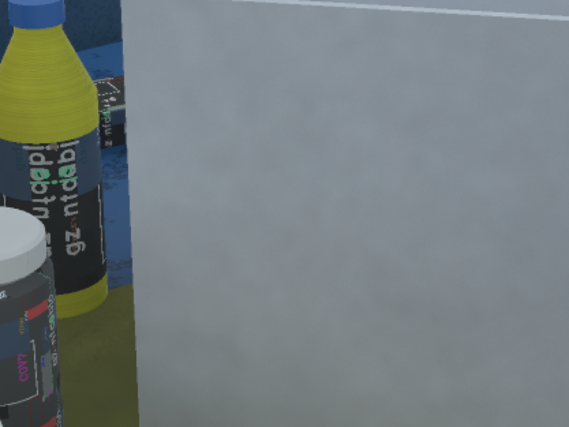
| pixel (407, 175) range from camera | 61 cm |
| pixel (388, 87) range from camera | 59 cm |
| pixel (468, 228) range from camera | 61 cm |
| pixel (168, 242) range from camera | 65 cm |
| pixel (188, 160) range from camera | 63 cm |
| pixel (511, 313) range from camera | 62 cm |
